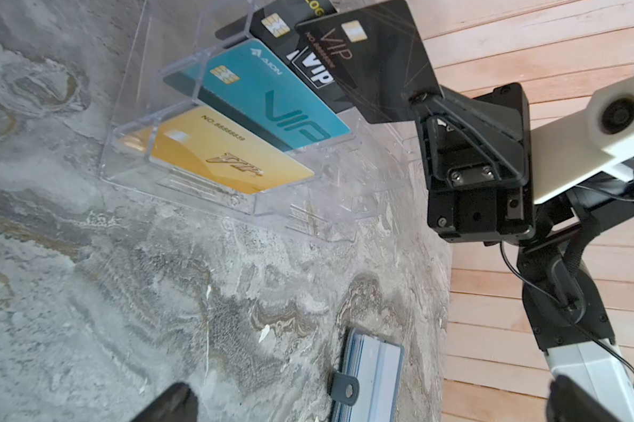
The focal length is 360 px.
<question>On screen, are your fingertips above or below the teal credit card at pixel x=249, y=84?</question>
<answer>In the shot, the fingertips are below the teal credit card at pixel x=249, y=84.</answer>
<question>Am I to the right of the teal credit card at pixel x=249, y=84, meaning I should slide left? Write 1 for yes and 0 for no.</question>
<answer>1</answer>
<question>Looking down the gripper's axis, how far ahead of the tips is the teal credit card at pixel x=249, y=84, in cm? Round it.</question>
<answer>To be level with the teal credit card at pixel x=249, y=84, the gripper must still advance 11 cm.</answer>
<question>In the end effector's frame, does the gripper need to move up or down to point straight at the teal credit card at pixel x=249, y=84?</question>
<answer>For pointing at the teal credit card at pixel x=249, y=84, the required vertical shift in the gripper's own frame is up.</answer>
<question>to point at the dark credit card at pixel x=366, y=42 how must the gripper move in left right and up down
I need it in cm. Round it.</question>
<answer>To face the dark credit card at pixel x=366, y=42 head-on, the hand should translate 0 cm to the right and 7 cm up.</answer>
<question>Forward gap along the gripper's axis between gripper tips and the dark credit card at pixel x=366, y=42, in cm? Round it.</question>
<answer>Along the gripper's pointing direction, the dark credit card at pixel x=366, y=42 lies ahead of the fingertips by 12 cm.</answer>
